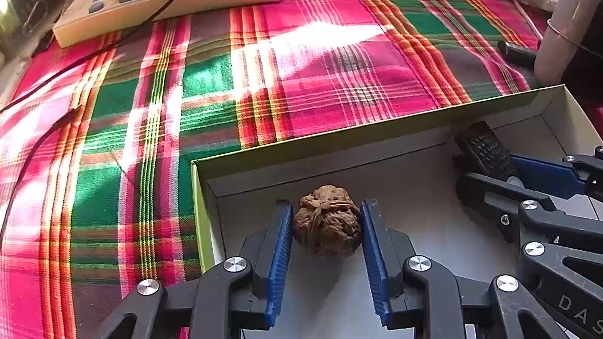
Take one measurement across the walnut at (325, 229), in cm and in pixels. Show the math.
Real span ≈ 2.8 cm
Opposite edges: (325, 184), (325, 256)
Apparent span = 256 − 184 = 72 px
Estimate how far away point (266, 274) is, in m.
0.071
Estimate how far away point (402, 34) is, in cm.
23.2
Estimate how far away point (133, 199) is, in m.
0.130
